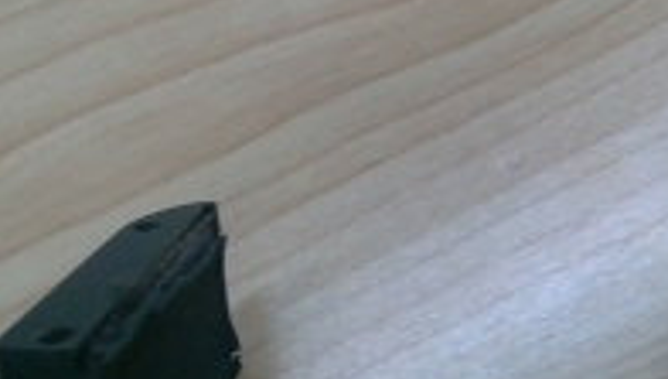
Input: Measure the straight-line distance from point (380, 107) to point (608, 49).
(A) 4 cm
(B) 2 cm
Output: A
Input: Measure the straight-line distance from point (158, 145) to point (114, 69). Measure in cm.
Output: 2 cm
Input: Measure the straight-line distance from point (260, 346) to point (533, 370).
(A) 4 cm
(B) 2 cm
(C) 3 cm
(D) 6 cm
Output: A
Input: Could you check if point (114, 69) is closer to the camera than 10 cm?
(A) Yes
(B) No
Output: B
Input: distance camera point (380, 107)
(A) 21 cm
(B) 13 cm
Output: B
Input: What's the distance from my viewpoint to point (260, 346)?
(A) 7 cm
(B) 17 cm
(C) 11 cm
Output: C
